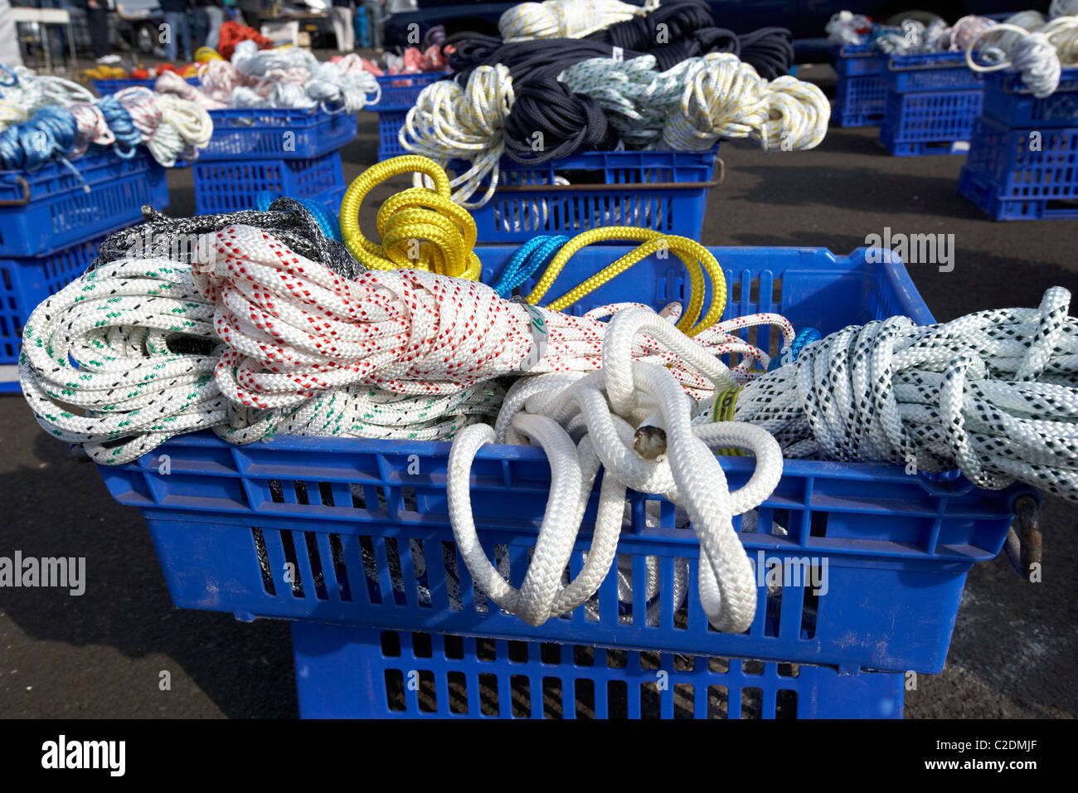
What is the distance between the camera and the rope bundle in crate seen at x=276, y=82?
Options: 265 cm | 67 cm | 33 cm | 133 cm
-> 265 cm
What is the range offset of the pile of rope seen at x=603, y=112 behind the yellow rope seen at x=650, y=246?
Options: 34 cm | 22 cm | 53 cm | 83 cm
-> 34 cm
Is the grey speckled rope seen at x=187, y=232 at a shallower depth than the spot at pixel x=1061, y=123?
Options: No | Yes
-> Yes
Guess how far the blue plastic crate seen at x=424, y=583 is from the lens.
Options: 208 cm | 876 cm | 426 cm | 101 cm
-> 101 cm
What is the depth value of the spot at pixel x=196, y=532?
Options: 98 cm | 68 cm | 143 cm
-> 98 cm
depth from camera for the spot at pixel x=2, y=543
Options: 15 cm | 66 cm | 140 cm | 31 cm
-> 140 cm
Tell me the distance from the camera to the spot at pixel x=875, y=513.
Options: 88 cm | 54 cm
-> 88 cm
